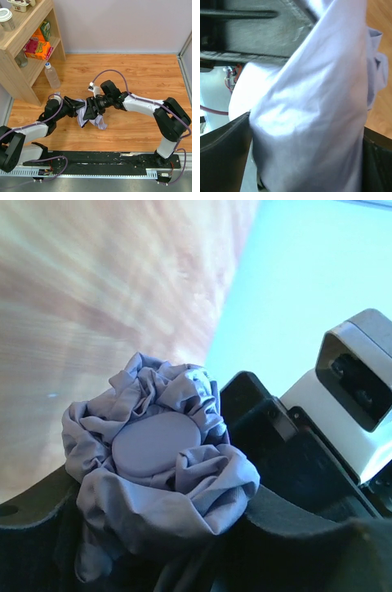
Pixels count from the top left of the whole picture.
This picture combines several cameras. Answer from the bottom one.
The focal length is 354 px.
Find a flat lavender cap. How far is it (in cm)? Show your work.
Position in the image: (155, 442)
Edge pixels: (113, 457), (199, 432)
Span in pixels = sqrt((199 - 113)^2 + (457 - 432)^2) = 90 px
Real span ≈ 2.5 cm
Distance = focal length * real span / span in pixels = 354 * 2.5 / 90 = 9.8 cm
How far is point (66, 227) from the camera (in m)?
0.179
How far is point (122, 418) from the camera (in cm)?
10.1
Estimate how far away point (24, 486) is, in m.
0.227
